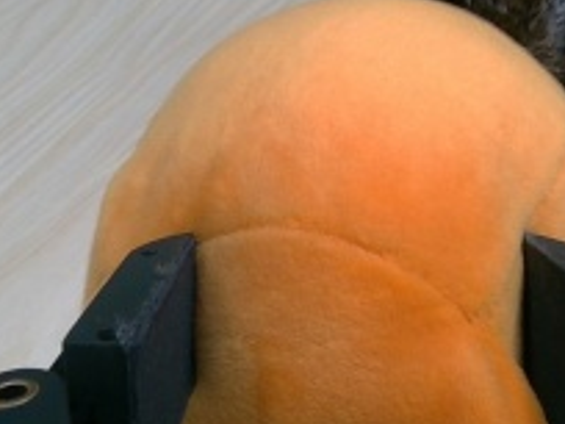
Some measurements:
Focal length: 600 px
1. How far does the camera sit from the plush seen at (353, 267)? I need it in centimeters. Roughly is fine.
Roughly 8 cm
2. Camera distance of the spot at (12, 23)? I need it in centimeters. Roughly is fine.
Roughly 32 cm
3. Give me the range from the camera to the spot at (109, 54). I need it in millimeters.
Roughly 305 mm
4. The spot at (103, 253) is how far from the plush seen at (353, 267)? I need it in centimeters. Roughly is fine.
Roughly 5 cm
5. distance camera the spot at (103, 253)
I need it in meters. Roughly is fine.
Roughly 0.11 m
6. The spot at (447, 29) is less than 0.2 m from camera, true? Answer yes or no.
Yes
